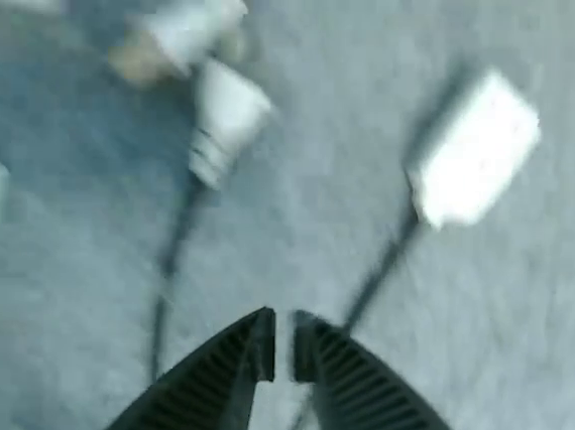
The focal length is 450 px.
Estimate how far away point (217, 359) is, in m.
0.10
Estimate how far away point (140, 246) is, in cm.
17.7
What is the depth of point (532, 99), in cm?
20.7
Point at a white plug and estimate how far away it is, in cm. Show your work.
Position in the image: (233, 108)
Edge pixels: (189, 166), (245, 78)
Apparent span = sqrt((245 - 189)**2 + (166 - 78)**2) = 104 px
Real span ~ 4.1 cm
Distance = focal length * real span / apparent span = 450 * 4.1 / 104 = 17.7 cm
